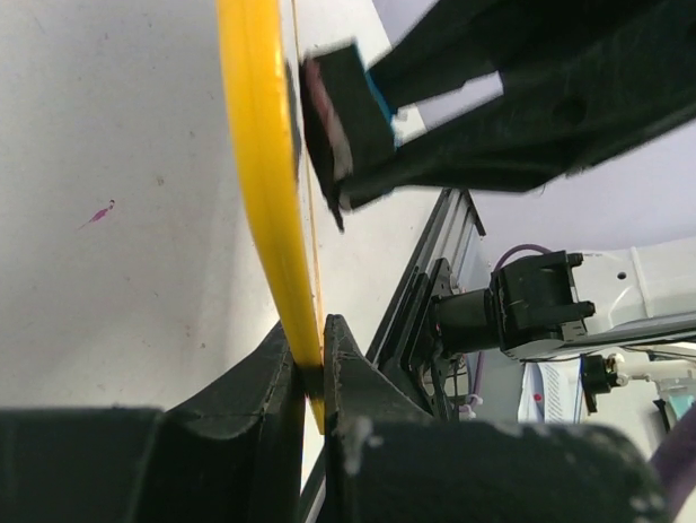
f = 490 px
camera depth of the spot at pixel (230,357) = 10.5 in
d(the spot at pixel (210,227), the spot at pixel (564,404)) = 34.0 in
the spot at pixel (635,313) z distance from camera = 16.2 in
the spot at pixel (121,461) or the spot at pixel (142,112) farther away = the spot at pixel (142,112)
